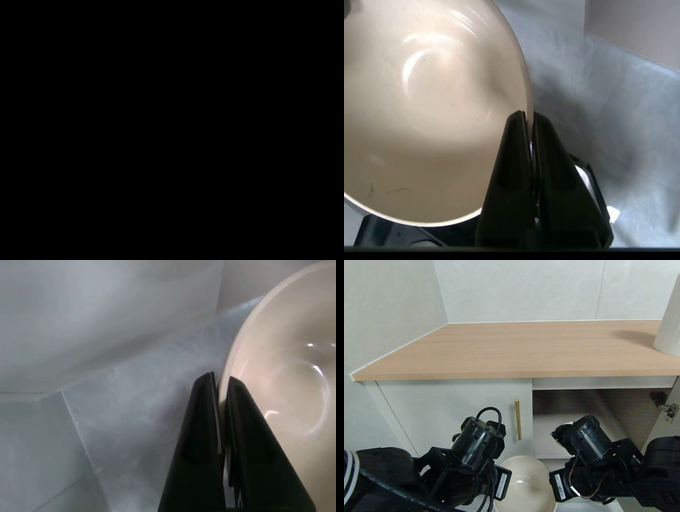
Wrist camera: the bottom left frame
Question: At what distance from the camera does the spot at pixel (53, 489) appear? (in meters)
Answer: 0.547

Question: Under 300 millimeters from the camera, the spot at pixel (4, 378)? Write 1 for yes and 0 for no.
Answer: 0

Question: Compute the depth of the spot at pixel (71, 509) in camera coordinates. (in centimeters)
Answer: 57.4

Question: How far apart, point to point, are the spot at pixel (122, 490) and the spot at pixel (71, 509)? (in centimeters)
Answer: 17.6

